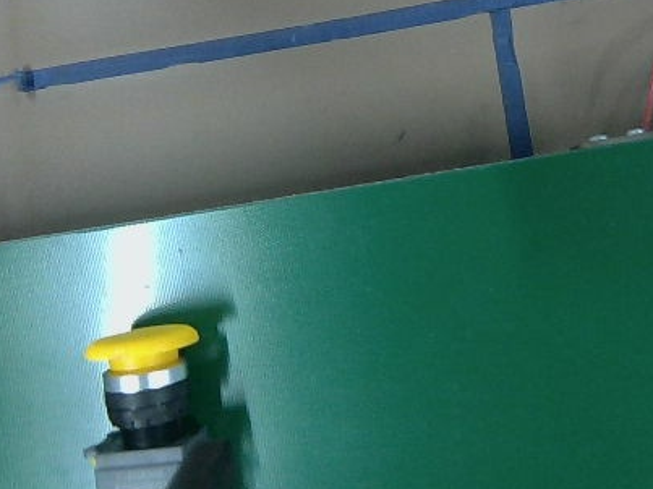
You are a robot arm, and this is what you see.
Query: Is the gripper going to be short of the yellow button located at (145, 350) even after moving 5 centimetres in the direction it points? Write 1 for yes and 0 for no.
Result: 1
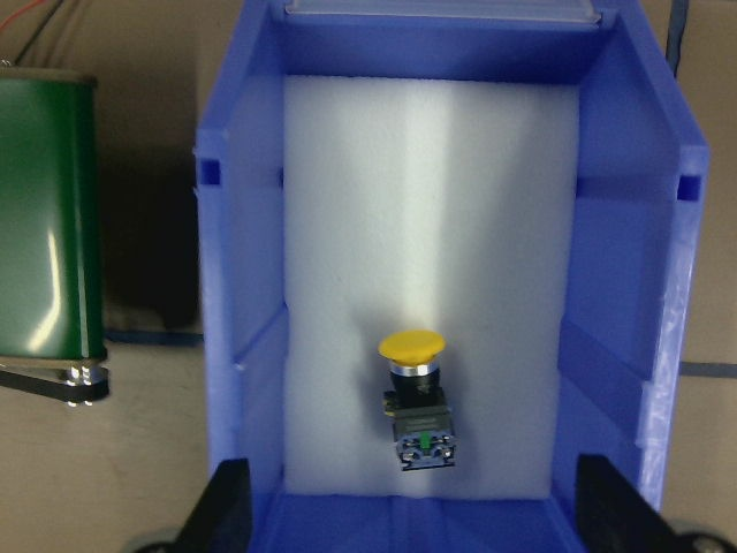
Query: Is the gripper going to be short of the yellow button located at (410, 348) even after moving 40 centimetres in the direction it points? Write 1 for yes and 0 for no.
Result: 0
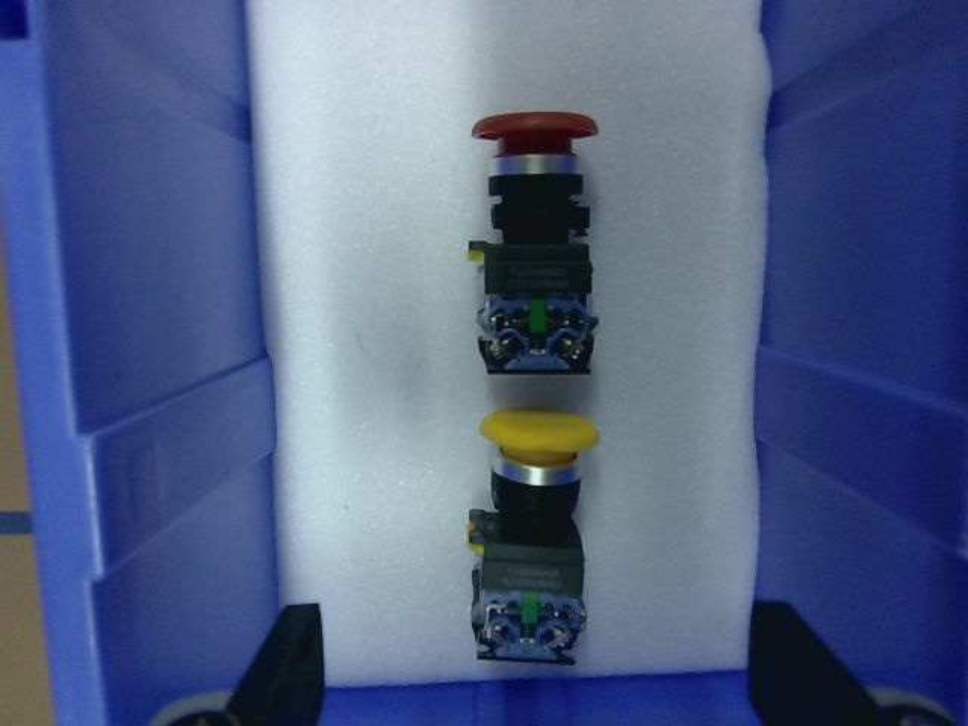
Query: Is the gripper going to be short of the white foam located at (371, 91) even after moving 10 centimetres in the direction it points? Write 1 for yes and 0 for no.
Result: 0
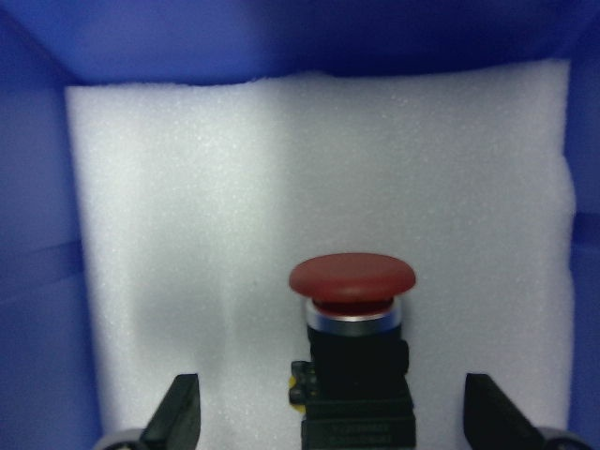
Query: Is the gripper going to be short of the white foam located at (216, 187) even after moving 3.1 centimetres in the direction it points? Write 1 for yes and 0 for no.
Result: 0
